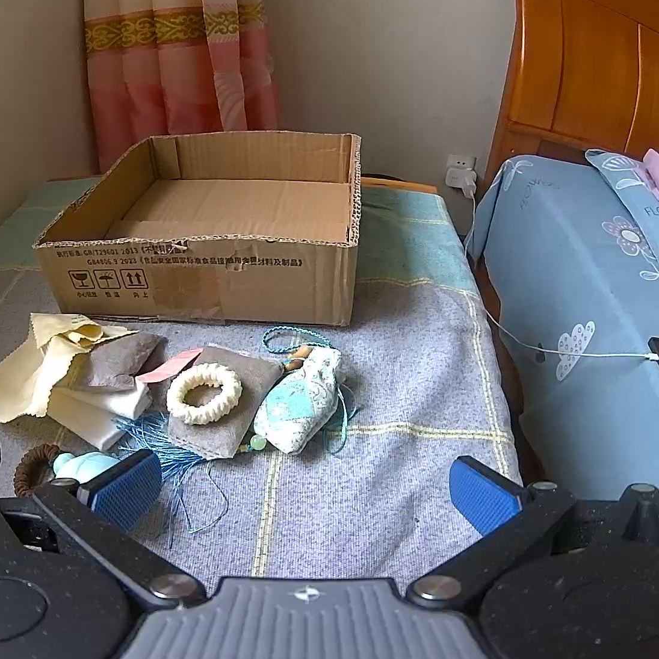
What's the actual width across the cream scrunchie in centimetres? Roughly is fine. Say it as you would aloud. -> Five centimetres.
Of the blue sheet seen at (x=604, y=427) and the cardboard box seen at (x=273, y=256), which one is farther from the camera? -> The blue sheet.
